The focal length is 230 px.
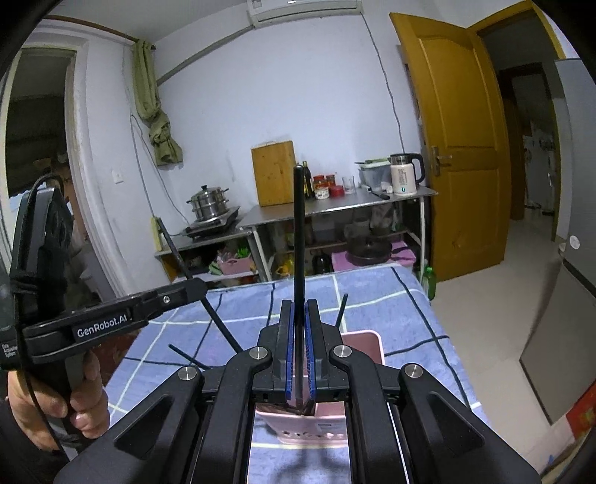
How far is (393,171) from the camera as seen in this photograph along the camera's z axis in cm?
114.5

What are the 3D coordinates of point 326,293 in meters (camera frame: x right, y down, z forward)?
(0.077, 0.108, 0.560)

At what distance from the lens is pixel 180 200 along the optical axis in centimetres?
168.8

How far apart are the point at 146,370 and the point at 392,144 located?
181.9 centimetres

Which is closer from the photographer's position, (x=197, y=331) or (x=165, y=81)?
(x=197, y=331)

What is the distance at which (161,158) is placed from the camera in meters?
1.44

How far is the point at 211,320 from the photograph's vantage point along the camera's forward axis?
556 millimetres

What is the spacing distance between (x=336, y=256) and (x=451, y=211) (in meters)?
0.86

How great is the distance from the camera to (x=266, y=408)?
0.22 meters

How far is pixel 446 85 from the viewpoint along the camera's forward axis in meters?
0.91

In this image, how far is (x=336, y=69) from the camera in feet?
4.09

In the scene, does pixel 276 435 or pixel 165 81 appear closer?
pixel 276 435

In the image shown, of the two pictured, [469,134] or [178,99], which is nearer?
[469,134]

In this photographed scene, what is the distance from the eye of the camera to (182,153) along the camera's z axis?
5.075ft

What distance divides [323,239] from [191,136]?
129.9cm

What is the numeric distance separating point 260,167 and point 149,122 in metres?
1.01

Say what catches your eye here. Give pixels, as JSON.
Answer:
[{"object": "pink utensil holder", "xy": [363, 344]}]

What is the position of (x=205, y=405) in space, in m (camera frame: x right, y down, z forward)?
(-0.033, 0.056, 0.064)
